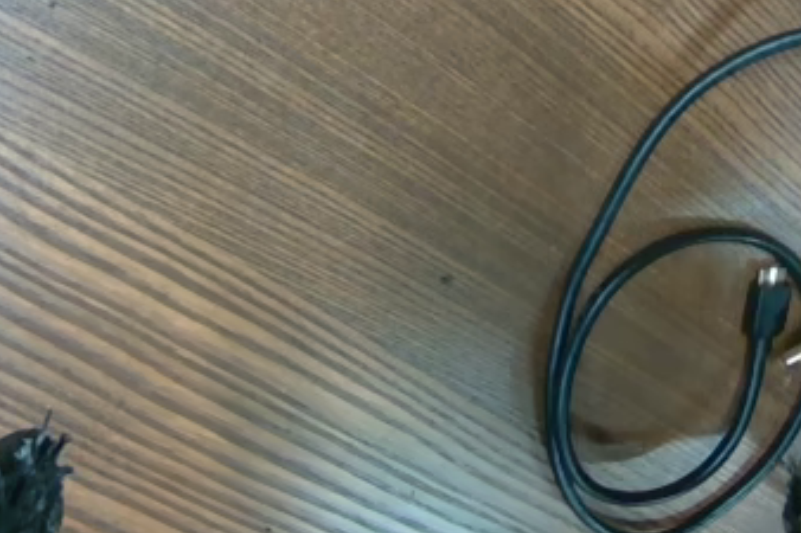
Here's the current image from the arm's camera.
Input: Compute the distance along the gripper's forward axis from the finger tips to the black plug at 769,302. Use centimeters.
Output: 17.2
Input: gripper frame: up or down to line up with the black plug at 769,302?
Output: down
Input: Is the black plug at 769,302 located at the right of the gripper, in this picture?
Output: Yes.
